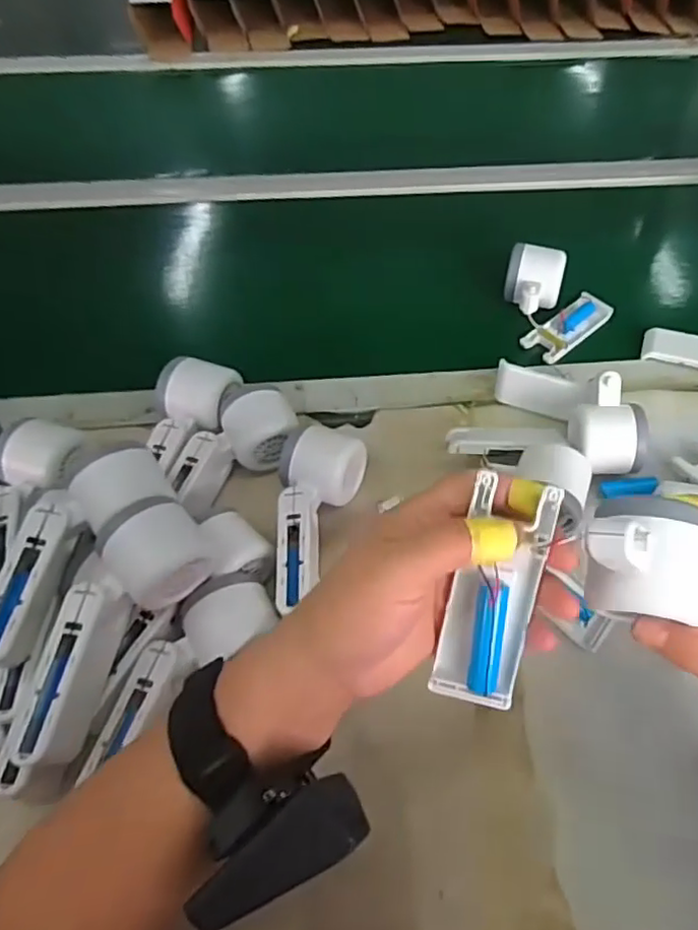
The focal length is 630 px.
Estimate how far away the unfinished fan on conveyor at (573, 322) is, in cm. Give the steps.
Endpoints: (515, 244), (591, 335)
Physical span ~ 12.0 cm
Span in pixels = sqrt((591 - 515)**2 + (335 - 244)**2) = 119 px
Depth = focal length * physical span / span in pixels = 630 * 12.0 / 119 = 63.5 cm
